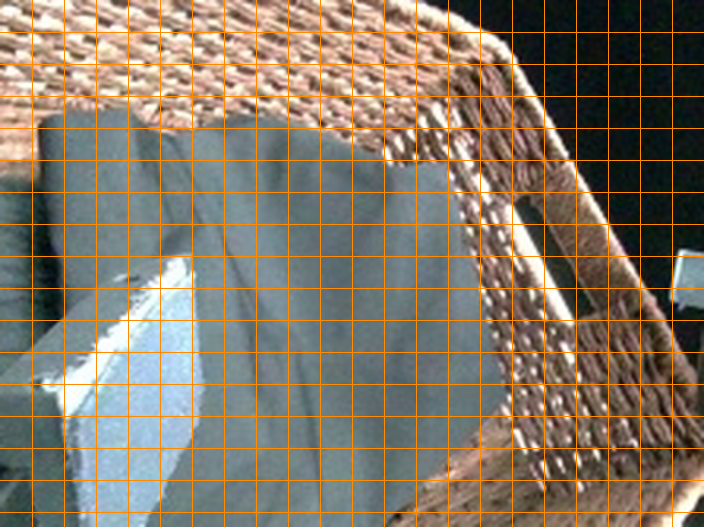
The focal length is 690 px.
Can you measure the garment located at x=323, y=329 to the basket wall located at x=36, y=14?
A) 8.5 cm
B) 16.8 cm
B)
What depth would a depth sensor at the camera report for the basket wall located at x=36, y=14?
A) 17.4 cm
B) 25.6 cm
B)
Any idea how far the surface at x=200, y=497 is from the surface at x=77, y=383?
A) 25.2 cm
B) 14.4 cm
B)
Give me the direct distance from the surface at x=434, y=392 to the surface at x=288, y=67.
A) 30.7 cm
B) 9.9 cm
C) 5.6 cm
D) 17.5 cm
D)
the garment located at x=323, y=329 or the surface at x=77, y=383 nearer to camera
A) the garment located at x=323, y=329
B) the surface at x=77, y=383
B)
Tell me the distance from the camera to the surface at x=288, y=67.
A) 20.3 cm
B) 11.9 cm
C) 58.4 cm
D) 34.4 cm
D)
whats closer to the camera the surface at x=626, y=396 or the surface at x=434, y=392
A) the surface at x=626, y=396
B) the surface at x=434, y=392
B)
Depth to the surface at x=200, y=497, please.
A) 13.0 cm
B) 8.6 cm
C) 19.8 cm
C)
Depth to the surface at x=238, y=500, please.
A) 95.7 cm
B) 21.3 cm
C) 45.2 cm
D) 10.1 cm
B)
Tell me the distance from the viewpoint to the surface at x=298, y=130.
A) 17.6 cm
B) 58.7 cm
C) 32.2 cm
C)
